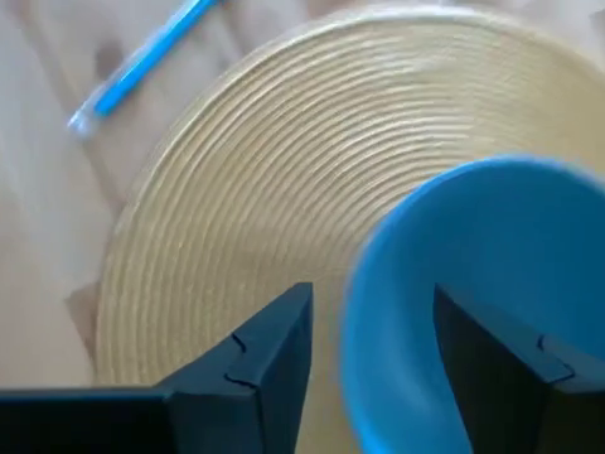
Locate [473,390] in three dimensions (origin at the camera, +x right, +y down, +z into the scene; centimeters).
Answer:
(3.5, 3.3, 8.0)

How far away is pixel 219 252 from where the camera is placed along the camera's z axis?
22.3 cm

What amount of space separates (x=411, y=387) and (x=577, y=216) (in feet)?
0.383

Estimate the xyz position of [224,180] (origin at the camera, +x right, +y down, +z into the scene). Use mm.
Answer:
(-42, -25, 229)

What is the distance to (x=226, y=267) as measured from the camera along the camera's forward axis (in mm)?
222

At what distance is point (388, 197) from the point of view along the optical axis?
23.3 cm

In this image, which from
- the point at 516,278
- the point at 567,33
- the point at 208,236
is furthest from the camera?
the point at 567,33

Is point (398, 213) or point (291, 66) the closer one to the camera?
point (398, 213)

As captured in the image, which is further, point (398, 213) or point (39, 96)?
point (39, 96)

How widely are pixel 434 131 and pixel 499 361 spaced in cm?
19.5

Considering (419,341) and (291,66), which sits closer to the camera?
(419,341)

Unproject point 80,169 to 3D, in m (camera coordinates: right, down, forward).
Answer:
(-0.115, -0.030, 0.225)

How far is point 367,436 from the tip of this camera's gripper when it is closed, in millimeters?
77

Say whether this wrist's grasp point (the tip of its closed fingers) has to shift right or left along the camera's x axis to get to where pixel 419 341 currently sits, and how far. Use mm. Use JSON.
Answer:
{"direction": "right", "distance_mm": 41}

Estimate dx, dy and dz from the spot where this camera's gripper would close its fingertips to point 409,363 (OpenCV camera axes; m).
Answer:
(0.035, 0.053, 0.103)

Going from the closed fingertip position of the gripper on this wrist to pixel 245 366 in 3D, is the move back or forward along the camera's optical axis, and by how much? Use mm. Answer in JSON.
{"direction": "back", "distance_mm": 43}

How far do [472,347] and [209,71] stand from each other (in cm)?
21.1

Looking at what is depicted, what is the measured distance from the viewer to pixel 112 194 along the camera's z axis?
224mm

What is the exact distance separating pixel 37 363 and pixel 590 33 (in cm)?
38.4

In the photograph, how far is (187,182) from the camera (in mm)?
227

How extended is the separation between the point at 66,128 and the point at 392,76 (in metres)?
0.183

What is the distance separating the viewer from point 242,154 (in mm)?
232

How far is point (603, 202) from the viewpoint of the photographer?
16.5cm

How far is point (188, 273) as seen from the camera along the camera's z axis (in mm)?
221

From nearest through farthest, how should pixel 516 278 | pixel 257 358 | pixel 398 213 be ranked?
pixel 257 358
pixel 398 213
pixel 516 278

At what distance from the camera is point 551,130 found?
0.247 meters

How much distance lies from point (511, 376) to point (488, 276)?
0.148 meters
